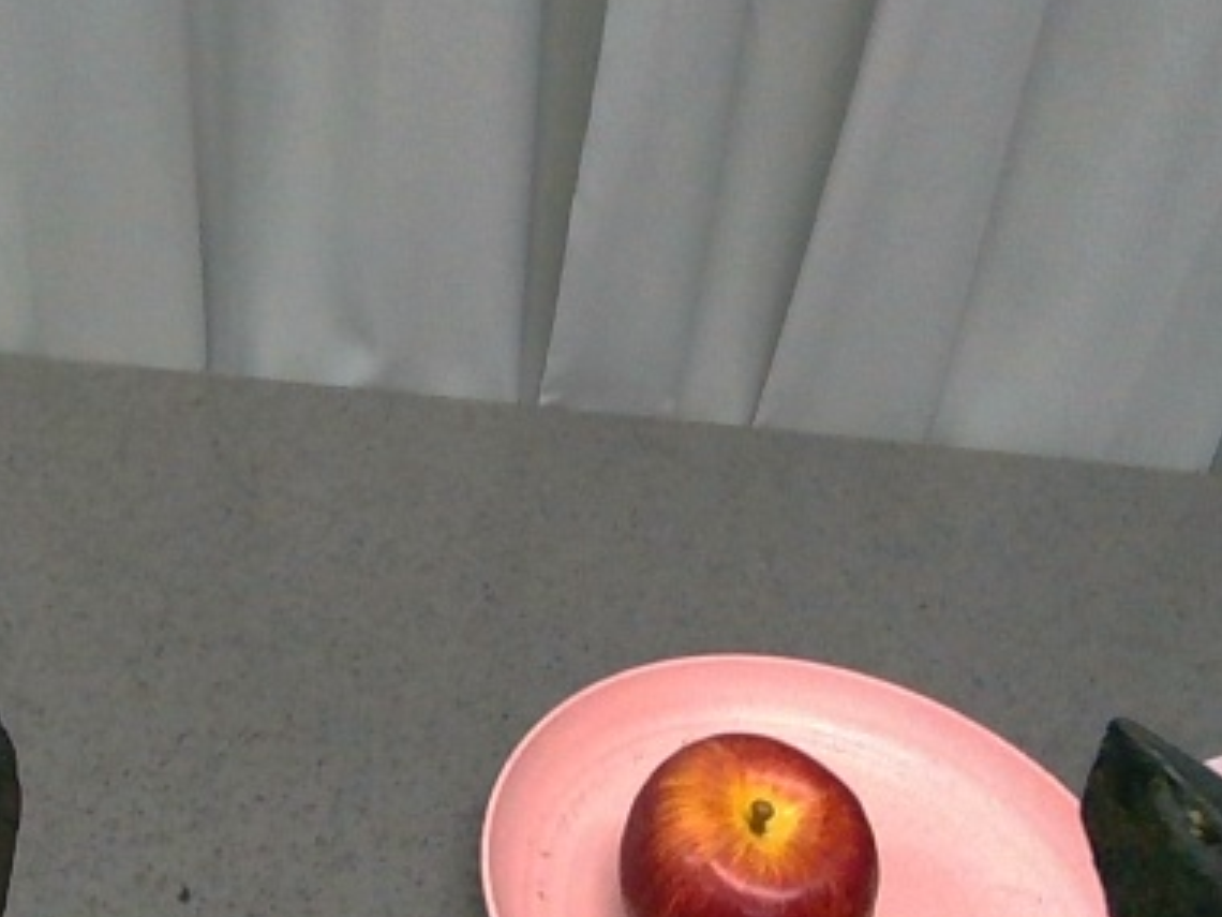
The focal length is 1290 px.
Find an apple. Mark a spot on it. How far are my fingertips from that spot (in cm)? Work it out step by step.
Where the fingertips would meet: pixel (553, 755), depth: about 10.2 cm
Apple: pixel (750, 870), depth: about 37.8 cm
Ahead = object depth - fingertip depth = 37.8 - 10.2 = 27.6 cm
Right of the fingertips: about 8.7 cm
Down from the fingertips: about 8.4 cm
Straight-line distance = sqrt(ahead^2 + right^2 + down^2) = sqrt(27.6^2 + 8.7^2 + 8.4^2) = 30.1 cm
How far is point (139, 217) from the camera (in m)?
0.73
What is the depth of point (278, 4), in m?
0.66
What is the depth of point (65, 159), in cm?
71.3
